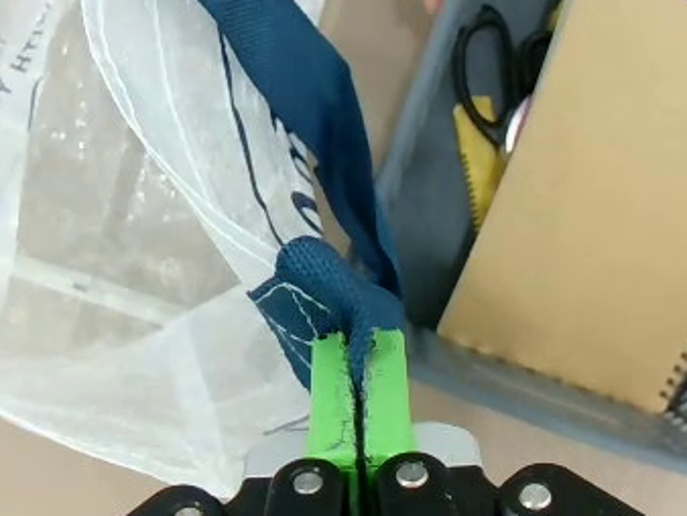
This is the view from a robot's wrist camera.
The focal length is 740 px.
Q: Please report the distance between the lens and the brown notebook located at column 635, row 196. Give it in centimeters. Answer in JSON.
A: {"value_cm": 38.8}
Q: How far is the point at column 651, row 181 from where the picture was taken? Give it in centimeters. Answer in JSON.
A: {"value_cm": 38.6}
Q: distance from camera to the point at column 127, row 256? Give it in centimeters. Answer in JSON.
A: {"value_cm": 41.4}
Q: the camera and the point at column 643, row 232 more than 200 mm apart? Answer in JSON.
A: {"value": true}
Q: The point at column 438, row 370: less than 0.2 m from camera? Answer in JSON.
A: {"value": false}
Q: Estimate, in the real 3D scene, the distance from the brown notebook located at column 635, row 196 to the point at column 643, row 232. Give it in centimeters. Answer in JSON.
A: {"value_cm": 2.1}
